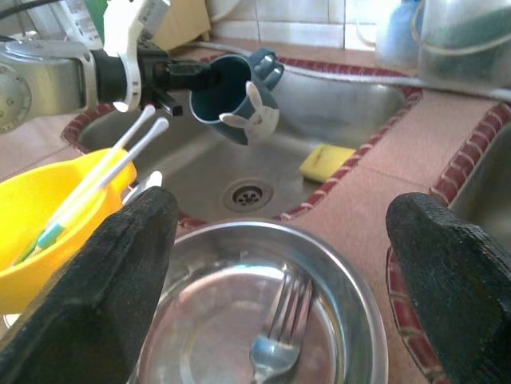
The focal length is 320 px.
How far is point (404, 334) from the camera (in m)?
0.17
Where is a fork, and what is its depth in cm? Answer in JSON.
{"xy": [275, 348], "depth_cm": 16.9}
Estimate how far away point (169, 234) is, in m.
0.09
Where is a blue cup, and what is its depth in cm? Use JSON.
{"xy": [240, 107], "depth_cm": 32.4}
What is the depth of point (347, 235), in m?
0.22
